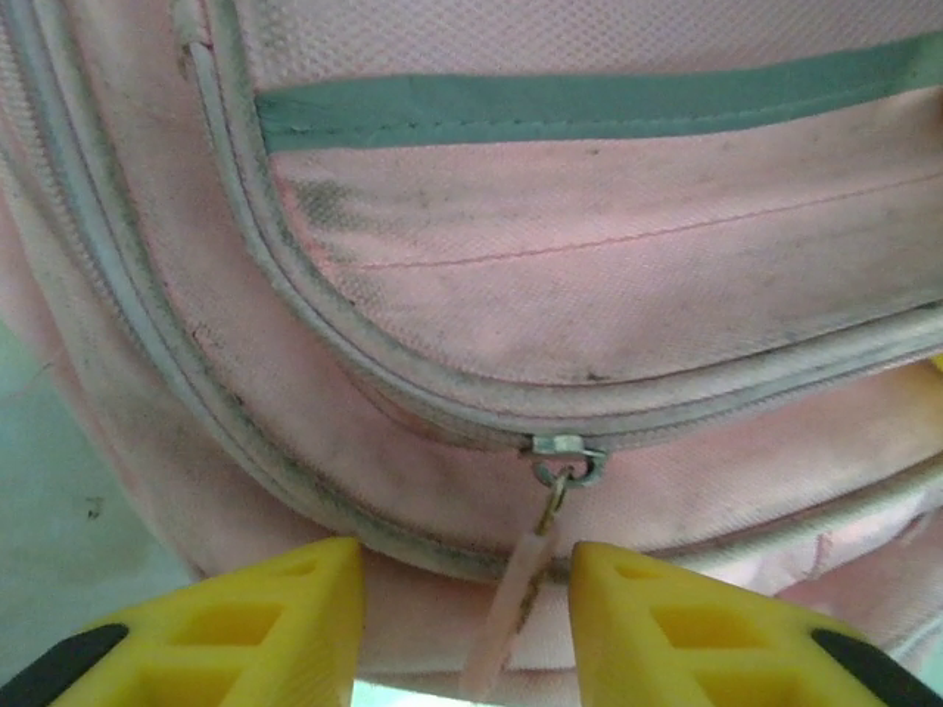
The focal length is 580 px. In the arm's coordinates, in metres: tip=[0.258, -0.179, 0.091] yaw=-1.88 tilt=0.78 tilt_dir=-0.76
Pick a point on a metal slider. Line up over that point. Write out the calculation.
Metal slider: pixel (569, 449)
Spot straight below the gripper: (460, 568)
Error right in the image: about 0.010 m
Error up in the image: about 0.019 m
Image right, in the arm's axes = (cos(yaw), sin(yaw)) = (cos(-1.88), sin(-1.88)) = (-0.304, -0.953)
Image up, in the arm's axes = (-sin(yaw), cos(yaw)) = (0.953, -0.304)
Move = error right * image right + error up * image up = 0.010 * (-0.304, -0.953) + 0.019 * (0.953, -0.304) = (0.015, -0.015) m
New position = tip + move = (0.258, -0.179) + (0.015, -0.015) = (0.273, -0.194) m
Length of the move = sqrt(0.015^2 + (-0.015)^2) = 0.021 m
Lined up before the move (within 0.02 m)? 0.021 >= 0.02, so no
